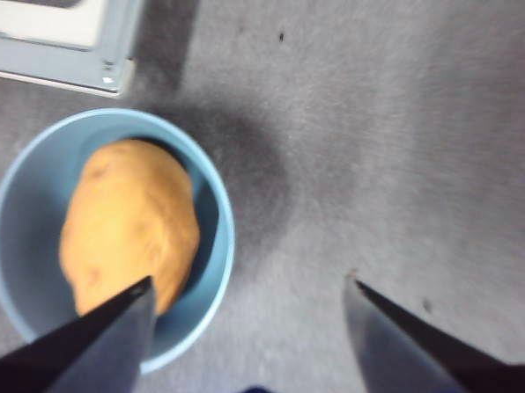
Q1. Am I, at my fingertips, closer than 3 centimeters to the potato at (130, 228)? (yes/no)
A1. No

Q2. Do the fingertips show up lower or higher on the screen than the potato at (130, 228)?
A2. Lower

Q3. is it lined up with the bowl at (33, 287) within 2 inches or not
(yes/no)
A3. No

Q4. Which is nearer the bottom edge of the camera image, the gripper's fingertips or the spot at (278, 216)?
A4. The gripper's fingertips

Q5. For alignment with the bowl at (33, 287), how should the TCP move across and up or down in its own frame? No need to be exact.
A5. Left by 0.11 meters, down by 0.04 meters

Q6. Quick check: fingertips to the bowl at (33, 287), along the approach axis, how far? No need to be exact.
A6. About 0.06 meters

